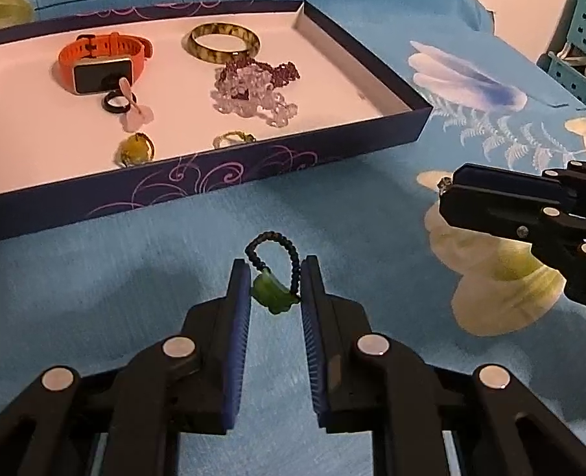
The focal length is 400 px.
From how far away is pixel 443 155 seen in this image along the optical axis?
279 mm

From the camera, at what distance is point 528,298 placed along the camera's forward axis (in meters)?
0.210

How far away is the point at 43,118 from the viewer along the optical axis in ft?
0.688

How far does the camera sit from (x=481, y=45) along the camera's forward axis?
46.5cm

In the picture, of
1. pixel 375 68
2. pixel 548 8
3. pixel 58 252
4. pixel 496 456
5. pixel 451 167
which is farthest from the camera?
pixel 548 8

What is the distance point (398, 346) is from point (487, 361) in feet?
0.429

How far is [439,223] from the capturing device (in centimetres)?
23.3

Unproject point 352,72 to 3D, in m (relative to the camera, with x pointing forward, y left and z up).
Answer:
(0.314, -0.052, 0.138)

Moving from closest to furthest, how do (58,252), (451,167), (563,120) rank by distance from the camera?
(58,252), (451,167), (563,120)

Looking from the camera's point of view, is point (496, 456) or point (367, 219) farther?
point (367, 219)

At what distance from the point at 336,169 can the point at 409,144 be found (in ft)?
0.234

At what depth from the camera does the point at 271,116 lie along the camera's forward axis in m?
0.259

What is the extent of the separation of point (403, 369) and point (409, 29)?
0.462m

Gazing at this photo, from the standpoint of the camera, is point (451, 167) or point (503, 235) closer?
point (503, 235)

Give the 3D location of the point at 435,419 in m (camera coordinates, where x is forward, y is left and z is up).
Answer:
(0.064, -0.026, -0.034)

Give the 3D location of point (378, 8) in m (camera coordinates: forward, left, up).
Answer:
(0.446, -0.116, 0.292)

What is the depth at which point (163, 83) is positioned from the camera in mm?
255

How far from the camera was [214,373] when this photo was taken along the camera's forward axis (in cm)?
8.0

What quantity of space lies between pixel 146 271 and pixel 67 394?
0.112 meters

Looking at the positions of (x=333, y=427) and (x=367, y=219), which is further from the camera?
(x=367, y=219)

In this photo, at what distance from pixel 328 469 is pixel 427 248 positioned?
0.434 ft

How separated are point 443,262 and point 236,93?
17.6 centimetres

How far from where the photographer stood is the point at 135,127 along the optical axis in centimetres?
22.0
